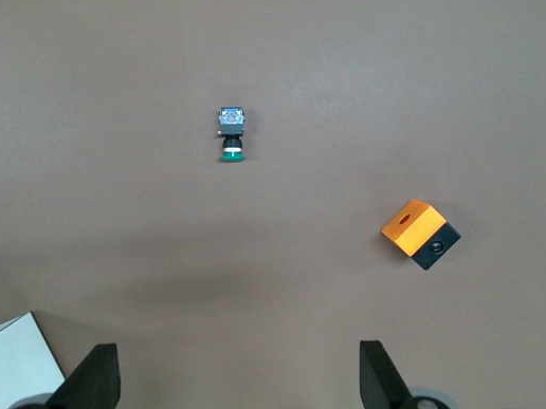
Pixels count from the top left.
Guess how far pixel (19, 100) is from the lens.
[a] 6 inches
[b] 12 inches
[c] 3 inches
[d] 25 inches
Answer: d
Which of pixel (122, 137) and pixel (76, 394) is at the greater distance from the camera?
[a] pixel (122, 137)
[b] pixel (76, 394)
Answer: a
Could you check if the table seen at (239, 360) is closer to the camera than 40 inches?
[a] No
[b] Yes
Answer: b
